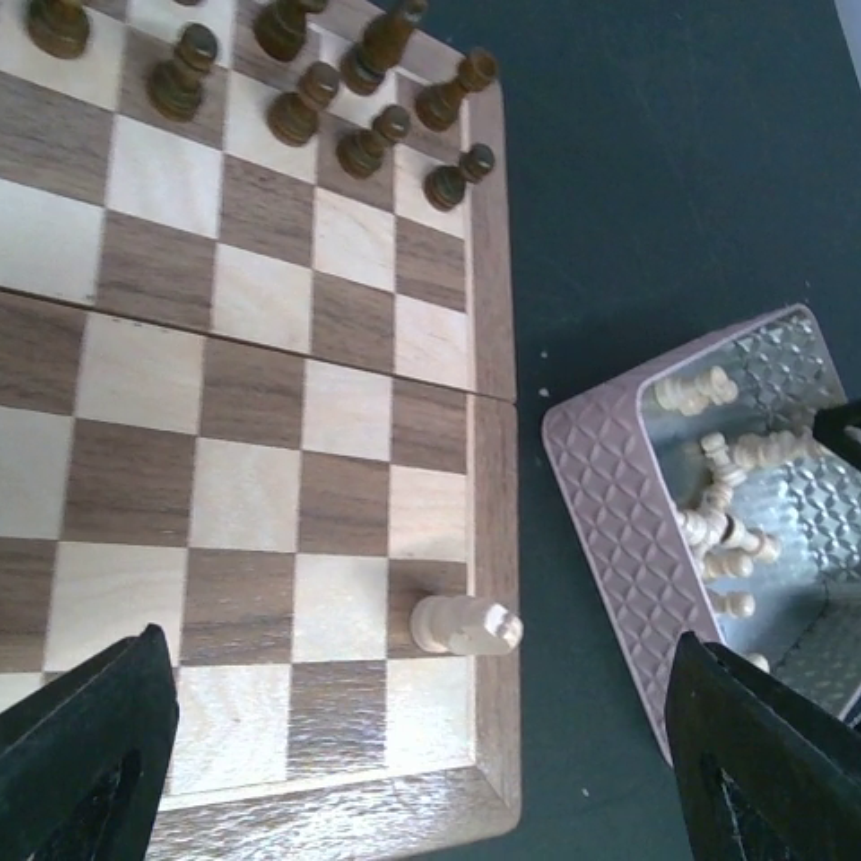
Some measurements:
[INFO] lateral gap to the pale pawn near x=461, y=623: 10 mm to the right
[INFO] left or right the board near x=151, y=390: Left
